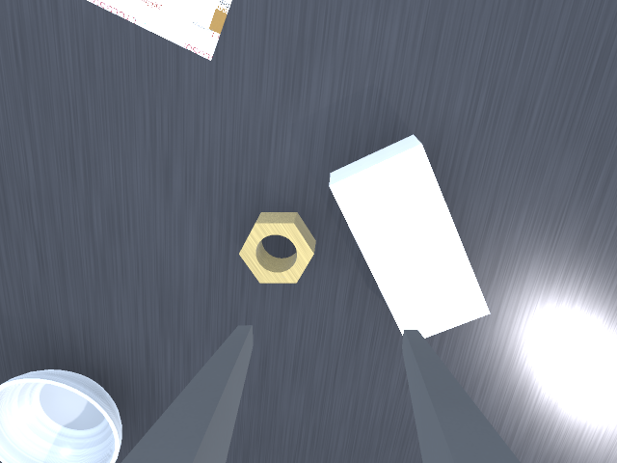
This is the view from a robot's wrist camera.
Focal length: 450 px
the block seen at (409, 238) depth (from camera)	10 inches
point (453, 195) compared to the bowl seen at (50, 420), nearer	Point (453, 195)
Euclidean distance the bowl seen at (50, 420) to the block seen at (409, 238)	12 inches
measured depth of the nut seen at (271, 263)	11 inches
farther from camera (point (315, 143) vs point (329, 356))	Point (329, 356)
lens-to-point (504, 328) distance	12 inches
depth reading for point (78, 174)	11 inches
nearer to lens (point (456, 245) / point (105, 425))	Point (456, 245)
